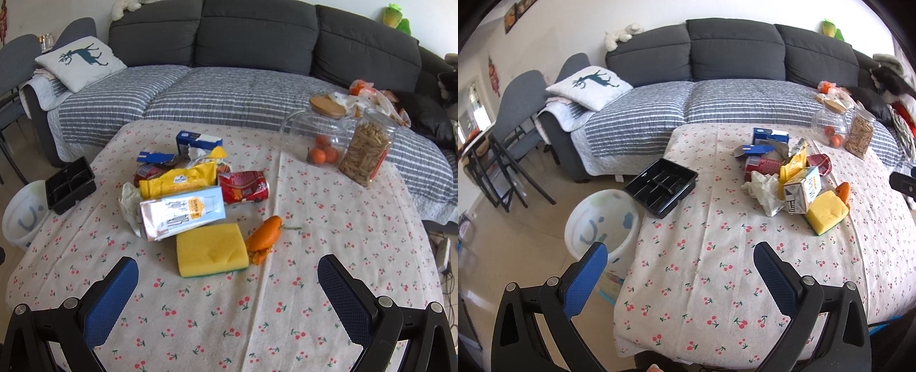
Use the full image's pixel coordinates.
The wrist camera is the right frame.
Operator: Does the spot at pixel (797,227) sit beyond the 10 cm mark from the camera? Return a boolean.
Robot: True
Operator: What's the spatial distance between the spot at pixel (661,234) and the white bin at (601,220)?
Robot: 23.8 cm.
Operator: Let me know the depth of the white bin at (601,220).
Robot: 44.5 cm.
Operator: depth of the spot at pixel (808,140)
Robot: 43.8 cm.
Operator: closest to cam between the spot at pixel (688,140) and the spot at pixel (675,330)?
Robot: The spot at pixel (675,330).
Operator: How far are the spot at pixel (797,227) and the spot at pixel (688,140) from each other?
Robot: 38.0 cm.
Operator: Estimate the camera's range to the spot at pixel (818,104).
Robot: 53.4 cm.
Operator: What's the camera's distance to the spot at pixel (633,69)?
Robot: 87.1 cm.
